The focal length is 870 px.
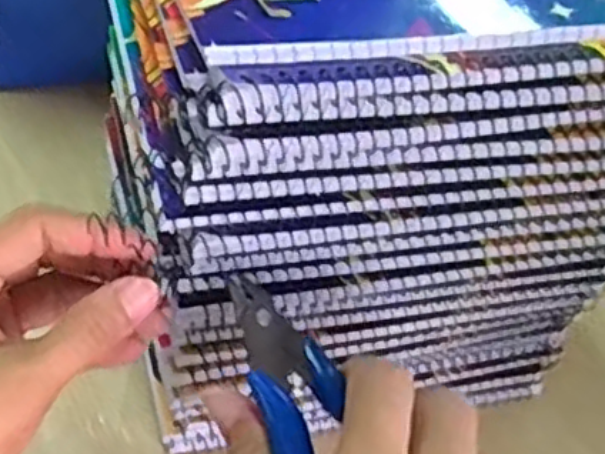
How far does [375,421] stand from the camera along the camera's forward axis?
257 mm

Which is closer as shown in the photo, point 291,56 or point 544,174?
point 291,56

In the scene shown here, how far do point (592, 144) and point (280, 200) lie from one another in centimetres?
11.5

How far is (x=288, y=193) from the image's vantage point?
298mm

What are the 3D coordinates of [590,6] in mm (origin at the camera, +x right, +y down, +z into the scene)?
(96, -75, 303)

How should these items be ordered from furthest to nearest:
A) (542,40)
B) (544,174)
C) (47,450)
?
1. (47,450)
2. (544,174)
3. (542,40)

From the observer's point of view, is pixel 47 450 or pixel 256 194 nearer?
pixel 256 194

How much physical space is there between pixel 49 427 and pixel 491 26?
277mm

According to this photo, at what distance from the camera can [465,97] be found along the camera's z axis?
28.6 cm

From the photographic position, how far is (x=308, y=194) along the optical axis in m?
0.301

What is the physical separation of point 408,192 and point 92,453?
0.682 feet

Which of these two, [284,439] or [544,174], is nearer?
[284,439]

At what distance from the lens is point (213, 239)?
301mm

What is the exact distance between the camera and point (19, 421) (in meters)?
0.265

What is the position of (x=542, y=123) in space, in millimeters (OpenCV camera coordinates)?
(81, -36, 308)

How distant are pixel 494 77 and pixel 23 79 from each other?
0.359 m

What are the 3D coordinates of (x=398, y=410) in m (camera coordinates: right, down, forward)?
(0.027, 0.053, 0.261)

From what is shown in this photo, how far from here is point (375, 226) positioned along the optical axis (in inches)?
12.72

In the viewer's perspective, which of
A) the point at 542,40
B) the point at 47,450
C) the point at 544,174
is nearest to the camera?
the point at 542,40

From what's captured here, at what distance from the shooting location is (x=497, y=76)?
0.282 meters

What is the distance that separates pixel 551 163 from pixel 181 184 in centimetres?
13.5

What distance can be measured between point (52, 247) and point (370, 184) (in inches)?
4.43

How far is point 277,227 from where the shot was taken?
0.307 metres
